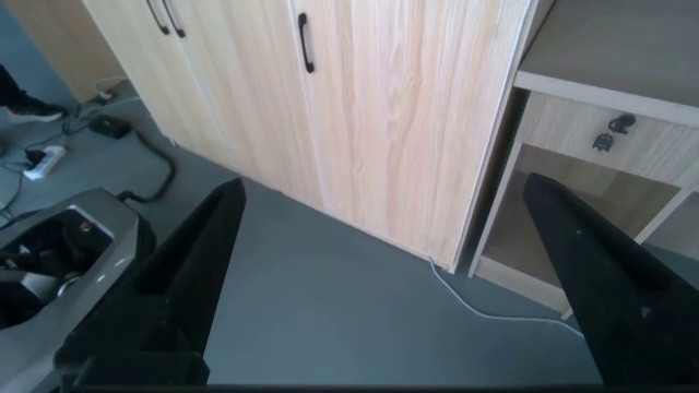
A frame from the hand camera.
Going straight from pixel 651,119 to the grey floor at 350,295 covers 76cm.
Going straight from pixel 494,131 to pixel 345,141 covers 34cm.
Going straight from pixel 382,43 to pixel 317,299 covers 68cm.
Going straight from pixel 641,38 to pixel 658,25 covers 6cm.
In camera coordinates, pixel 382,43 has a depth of 63cm.
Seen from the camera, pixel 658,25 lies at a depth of 61cm.
